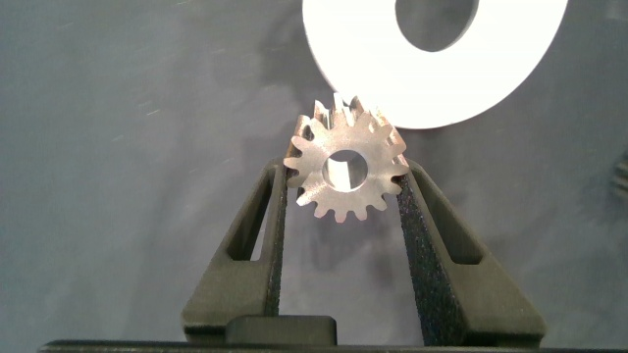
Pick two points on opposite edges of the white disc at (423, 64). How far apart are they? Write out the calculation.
Actual size ≈ 12.6 cm
Endpoints: (317, 64), (536, 64)
Size in pixels = 536 − 317 = 219 px
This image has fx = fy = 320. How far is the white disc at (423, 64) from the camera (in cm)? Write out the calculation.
Distance from the camera = focal length × actual size ÷ size in pixels = 320 × 12.6 ÷ 219 = 18.4 cm
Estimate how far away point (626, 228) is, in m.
0.240
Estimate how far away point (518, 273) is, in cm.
25.3
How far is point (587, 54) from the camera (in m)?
0.193
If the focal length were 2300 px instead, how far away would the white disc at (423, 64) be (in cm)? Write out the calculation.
Distance from the camera = focal length × actual size ÷ size in pixels = 2300 × 12.6 ÷ 219 = 132.3 cm
